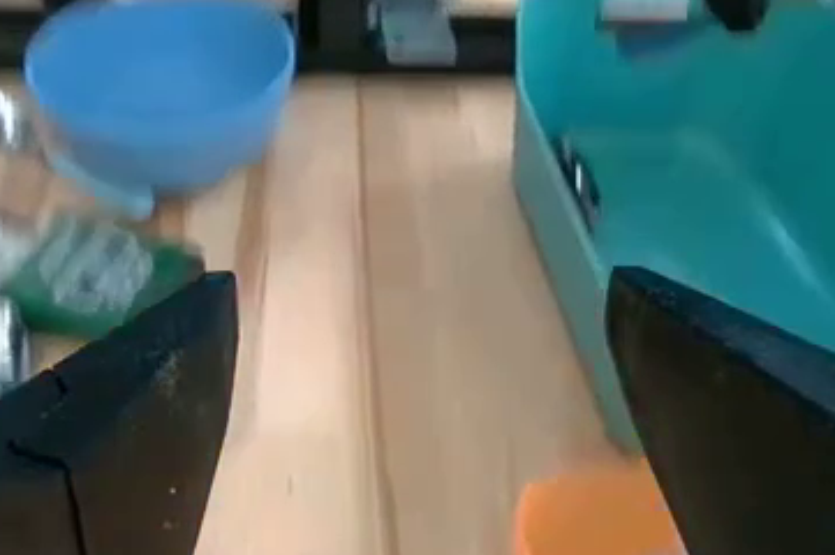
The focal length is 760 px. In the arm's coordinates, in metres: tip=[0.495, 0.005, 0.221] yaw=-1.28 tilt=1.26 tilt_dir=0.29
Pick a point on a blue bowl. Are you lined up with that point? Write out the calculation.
Blue bowl: at (158, 70)
Where the gripper would land if it went straight down: below the picture
Gap right in the picture ≈ -0.144 m
Gap up in the picture ≈ 0.351 m
Picture right, in the arm's axes = (cos(yaw), sin(yaw)) = (cos(-1.28), sin(-1.28)) = (0.287, -0.958)
Picture up, in the arm's axes = (-sin(yaw), cos(yaw)) = (0.958, 0.287)
Move = gap right × picture right + gap up × picture up = -0.144 × (0.287, -0.958) + 0.351 × (0.958, 0.287) = (0.295, 0.239) m
Target = tip + move = (0.495, 0.005) + (0.295, 0.239) = (0.790, 0.244) m
Distance to move = √(0.295² + 0.239²) = 0.380 m
Lined up (within 0.02 m)? 0.380 ≥ 0.02, so no
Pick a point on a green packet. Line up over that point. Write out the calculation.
Green packet: at (98, 271)
Where the gripper would land if it went straight down: below the picture
Gap right in the picture ≈ -0.140 m
Gap up in the picture ≈ 0.184 m
Picture right, in the arm's axes = (cos(yaw), sin(yaw)) = (cos(-1.28), sin(-1.28)) = (0.287, -0.958)
Picture up, in the arm's axes = (-sin(yaw), cos(yaw)) = (0.958, 0.287)
Move = gap right × picture right + gap up × picture up = -0.140 × (0.287, -0.958) + 0.184 × (0.958, 0.287) = (0.136, 0.187) m
Target = tip + move = (0.495, 0.005) + (0.136, 0.187) = (0.631, 0.192) m
Distance to move = √(0.136² + 0.187²) = 0.231 m
Lined up before the move (within 0.02 m)? 0.231 ≥ 0.02, so no
